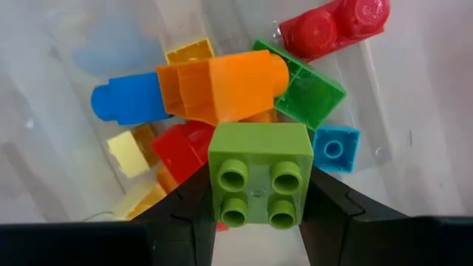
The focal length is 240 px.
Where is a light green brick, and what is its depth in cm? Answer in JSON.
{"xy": [260, 151], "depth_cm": 7.6}
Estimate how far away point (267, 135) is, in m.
0.083
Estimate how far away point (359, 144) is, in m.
0.196
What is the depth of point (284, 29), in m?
0.169
